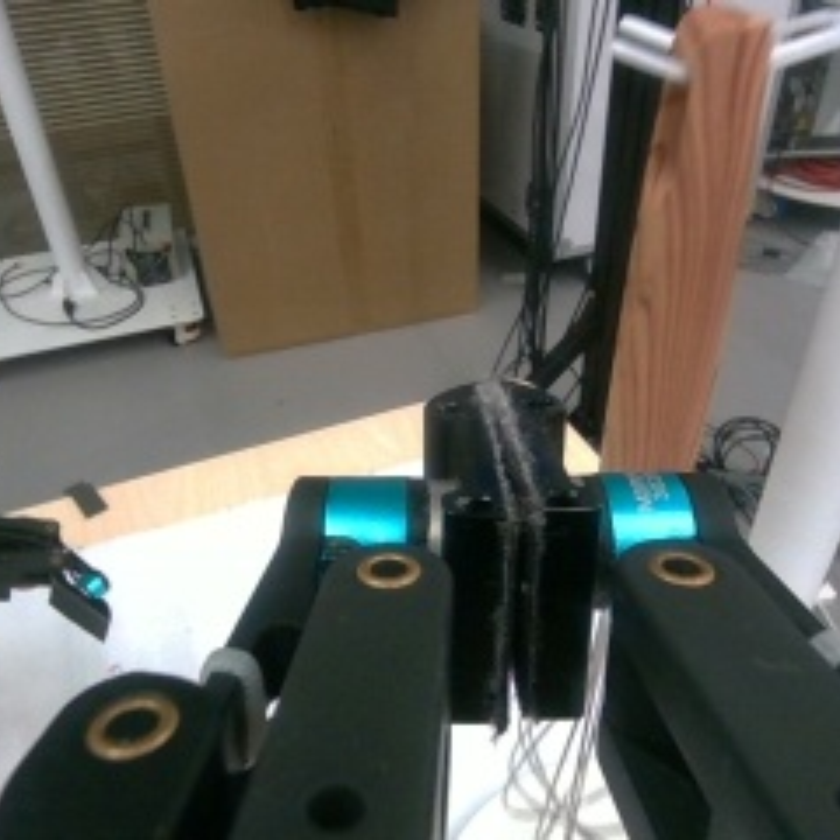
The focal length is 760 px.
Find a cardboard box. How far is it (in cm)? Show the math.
Pixel: (323, 96)
Opposite edges: (187, 176), (477, 176)
Apparent size = 477 − 187 = 290 px
Physical size ≈ 71.5 cm
Depth = focal length × physical size ÷ apparent size = 760 × 71.5 ÷ 290 = 187.4 cm
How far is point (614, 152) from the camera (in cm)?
132.9
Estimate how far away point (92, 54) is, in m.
2.152
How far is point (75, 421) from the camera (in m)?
1.828
